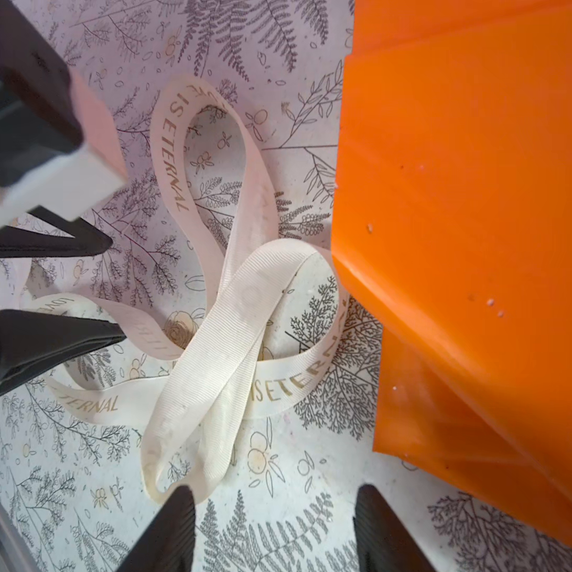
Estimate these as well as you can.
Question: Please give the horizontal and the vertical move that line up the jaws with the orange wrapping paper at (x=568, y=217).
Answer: right by 7.6 centimeters / up by 6.6 centimeters

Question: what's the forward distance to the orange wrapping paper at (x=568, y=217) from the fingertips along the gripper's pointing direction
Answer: 2.7 centimeters

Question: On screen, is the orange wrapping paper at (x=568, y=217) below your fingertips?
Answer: no

